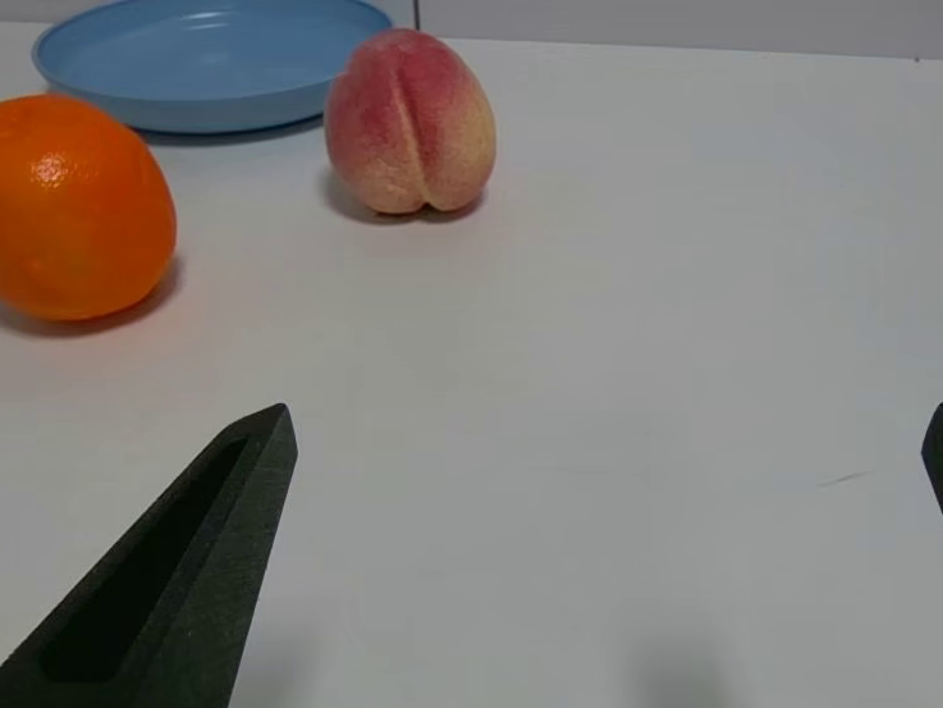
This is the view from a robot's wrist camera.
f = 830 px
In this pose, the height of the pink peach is 0.07m.
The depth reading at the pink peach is 0.34m.
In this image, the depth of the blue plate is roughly 0.49m.
